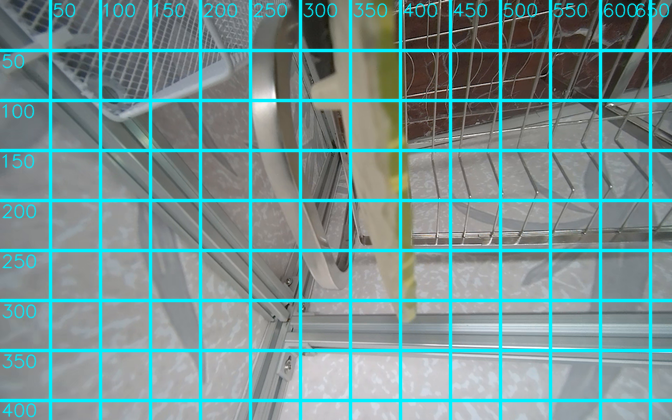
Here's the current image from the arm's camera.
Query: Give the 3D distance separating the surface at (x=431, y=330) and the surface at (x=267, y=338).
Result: 18.9 cm
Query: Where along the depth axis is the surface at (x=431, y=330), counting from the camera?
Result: 24.7 cm
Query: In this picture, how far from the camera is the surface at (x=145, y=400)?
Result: 17.2 cm
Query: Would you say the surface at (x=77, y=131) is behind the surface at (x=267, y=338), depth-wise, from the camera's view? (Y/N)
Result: N
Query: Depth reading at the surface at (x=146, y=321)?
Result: 18.0 cm
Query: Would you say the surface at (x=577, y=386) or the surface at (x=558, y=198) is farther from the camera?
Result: the surface at (x=558, y=198)
